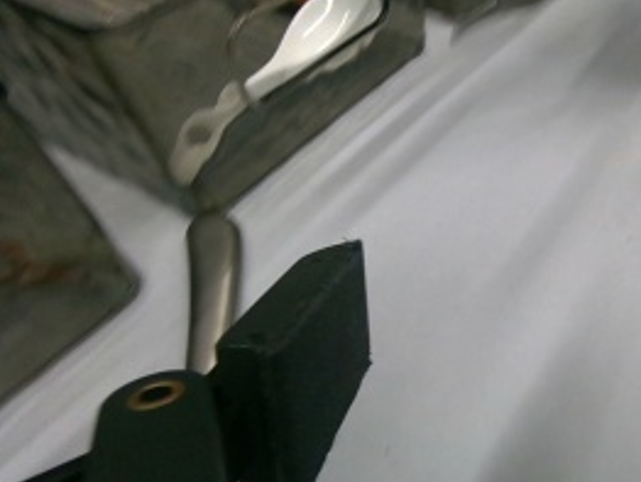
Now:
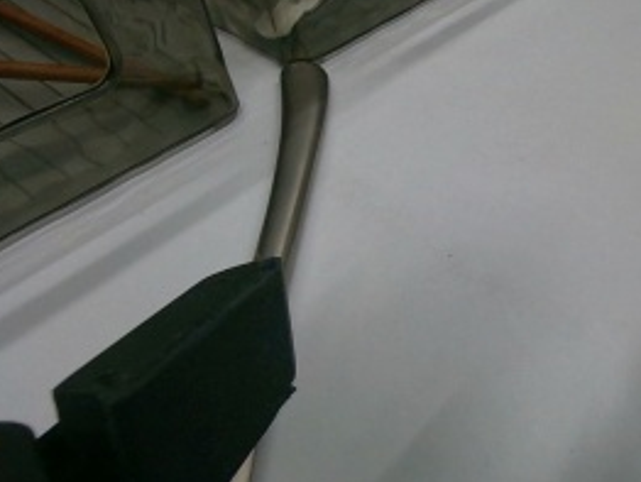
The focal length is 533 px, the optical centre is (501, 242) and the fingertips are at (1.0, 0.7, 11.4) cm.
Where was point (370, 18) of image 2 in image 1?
[282, 144]
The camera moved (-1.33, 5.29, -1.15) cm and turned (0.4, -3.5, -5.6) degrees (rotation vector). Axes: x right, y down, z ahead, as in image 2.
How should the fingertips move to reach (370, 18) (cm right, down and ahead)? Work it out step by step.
In image 1: (282, 144)
Lens distortion: small
Without the rotation = (282, 144) rotated by (-0.4, 3.5, 5.6) degrees = (329, 131)
Shift in y = 131 − 18 = 113 px
Pixels from centre = 131 − 242 = -111 px
Depth = (focal length × move down − pixels from centre × move ahead) ÷ shift = (533 × 5.29 − (-111) × (-1.15)) ÷ 113 = (2819.57 − 127.65) ÷ 113 = 2691.92 ÷ 113 = 23.8 cm
Right of the camera = (x − centre x) × depth ÷ focal length = (370 − 501) × 23.8 ÷ 533 = -5.8 cm
Down from the camera = (y − centre y) × depth ÷ focal length = (18 − 242) × 23.8 ÷ 533 = -10.0 cm
Offset = (right, down, depth) − fingertips = (-5.8, -10.0, 23.8) − (1.0, 0.7, 11.4) = (-6.8, -10.7, 12.4) cm
If I closed now, would that point be between the fingertips? no
